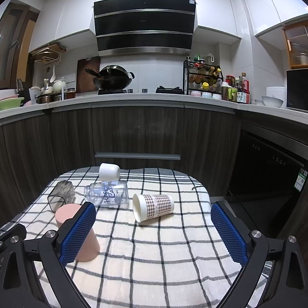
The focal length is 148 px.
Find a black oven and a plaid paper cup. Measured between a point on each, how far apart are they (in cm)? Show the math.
Black oven: at (270, 179), depth ≈ 54.9 cm
Plaid paper cup: at (153, 206), depth ≈ 33.7 cm
Difference in the image plane ≈ 57.7 cm
Depth difference = 54.9 - 33.7 = 21.2 cm
Total distance = sqrt(difference in the image plane^2 + depth difference^2) = sqrt(57.7^2 + 21.2^2) = 61.5 cm
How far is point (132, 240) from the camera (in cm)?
29.6
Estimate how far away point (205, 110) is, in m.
0.847
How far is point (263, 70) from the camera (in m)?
0.736
